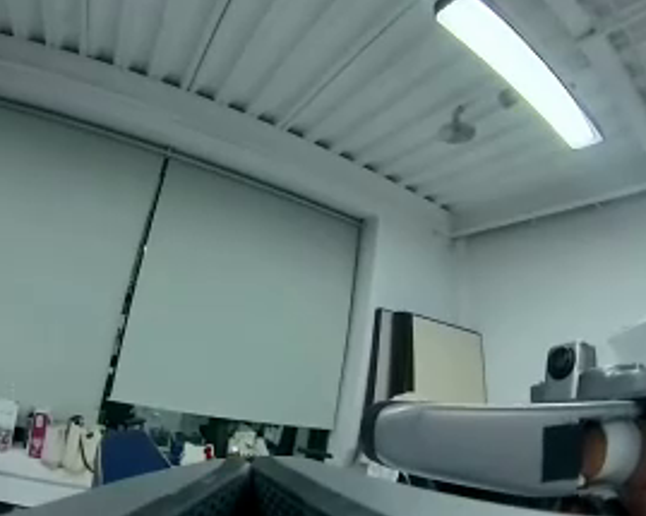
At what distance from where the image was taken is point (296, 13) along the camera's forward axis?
5.961 feet

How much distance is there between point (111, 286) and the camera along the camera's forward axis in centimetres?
224.1

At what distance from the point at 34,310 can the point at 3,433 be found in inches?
33.22

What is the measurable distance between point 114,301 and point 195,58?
1.758 meters

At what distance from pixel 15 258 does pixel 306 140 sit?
2.397 m

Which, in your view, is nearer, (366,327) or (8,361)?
(8,361)

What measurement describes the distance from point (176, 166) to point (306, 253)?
1314mm

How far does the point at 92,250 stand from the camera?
2.204 metres

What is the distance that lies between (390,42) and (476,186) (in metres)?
1.796

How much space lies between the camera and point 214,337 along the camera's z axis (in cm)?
259.8

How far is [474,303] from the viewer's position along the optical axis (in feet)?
11.980

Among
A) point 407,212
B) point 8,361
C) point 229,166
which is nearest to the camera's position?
point 8,361

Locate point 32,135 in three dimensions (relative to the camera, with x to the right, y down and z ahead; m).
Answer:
(-2.075, -0.957, 2.075)

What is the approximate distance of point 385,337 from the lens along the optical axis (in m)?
3.097

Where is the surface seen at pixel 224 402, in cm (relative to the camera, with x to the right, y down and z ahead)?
(-72.4, 110.1, 254.9)

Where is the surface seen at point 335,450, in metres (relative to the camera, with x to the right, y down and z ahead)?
(0.149, 1.656, 2.926)

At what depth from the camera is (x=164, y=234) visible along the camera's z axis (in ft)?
8.267

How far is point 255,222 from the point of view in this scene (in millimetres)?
2964

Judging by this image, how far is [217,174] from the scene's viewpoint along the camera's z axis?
9.354 feet

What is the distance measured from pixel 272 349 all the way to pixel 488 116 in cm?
235.7

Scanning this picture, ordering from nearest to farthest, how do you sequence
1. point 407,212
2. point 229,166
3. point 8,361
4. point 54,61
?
point 8,361 < point 54,61 < point 229,166 < point 407,212

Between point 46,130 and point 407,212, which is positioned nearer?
point 46,130

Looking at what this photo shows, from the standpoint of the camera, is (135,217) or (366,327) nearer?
(135,217)
